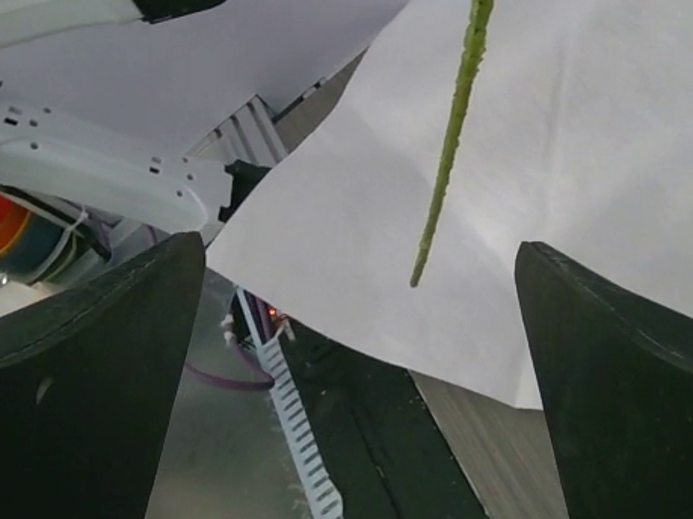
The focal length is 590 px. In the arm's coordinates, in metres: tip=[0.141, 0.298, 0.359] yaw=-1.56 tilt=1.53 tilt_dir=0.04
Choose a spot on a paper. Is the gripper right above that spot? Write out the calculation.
Paper: pixel (656, 135)
Where the gripper would land: (619, 483)
Offset right in the picture ~ 0.094 m
Offset up in the picture ~ 0.259 m
Picture right, in the arm's axes = (cos(yaw), sin(yaw)) = (cos(-1.56), sin(-1.56)) = (0.011, -1.000)
Picture up, in the arm's axes = (-sin(yaw), cos(yaw)) = (1.000, 0.011)
Move = offset right * picture right + offset up * picture up = 0.094 * (0.011, -1.000) + 0.259 * (1.000, 0.011) = (0.260, -0.091) m
Goal = tip + move = (0.141, 0.298) + (0.260, -0.091) = (0.401, 0.207) m
Length of the move = sqrt(0.260**2 + (-0.091)**2) = 0.275 m
Lined up (within 0.02 m)? 0.275 >= 0.02, so no
